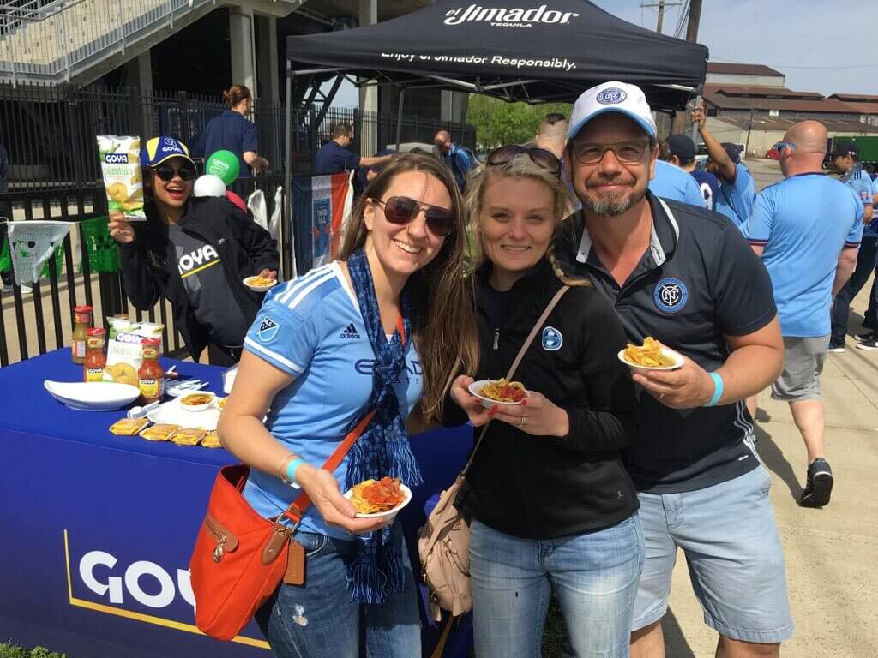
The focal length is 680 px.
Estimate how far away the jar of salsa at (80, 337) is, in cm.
305.3
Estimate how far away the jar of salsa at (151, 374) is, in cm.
283.0
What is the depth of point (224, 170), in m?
5.45
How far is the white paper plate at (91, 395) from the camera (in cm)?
273.0
